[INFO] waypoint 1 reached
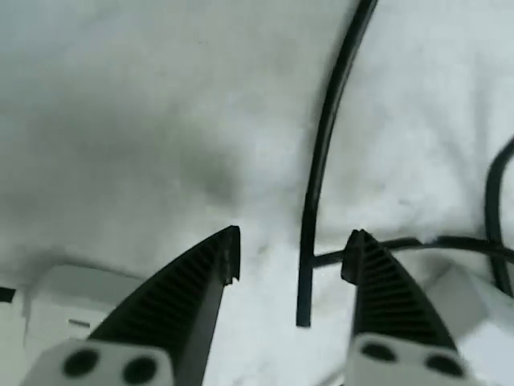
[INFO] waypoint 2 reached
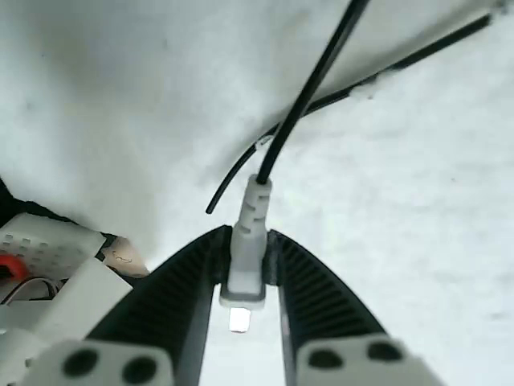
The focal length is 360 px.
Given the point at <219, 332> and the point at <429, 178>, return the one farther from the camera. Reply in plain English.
The point at <219, 332> is further away.

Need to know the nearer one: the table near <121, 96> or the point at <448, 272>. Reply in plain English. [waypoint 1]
The table near <121, 96>.

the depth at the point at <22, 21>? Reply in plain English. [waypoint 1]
Around 11.9 cm.

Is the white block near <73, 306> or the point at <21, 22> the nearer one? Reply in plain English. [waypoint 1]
The point at <21, 22> sits closer.

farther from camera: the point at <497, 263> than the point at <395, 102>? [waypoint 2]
yes

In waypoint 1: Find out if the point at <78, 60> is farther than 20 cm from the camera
no

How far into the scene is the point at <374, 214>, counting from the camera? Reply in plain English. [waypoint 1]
Roughly 14.7 cm.

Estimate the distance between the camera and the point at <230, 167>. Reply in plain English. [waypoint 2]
Close to 16.8 cm.

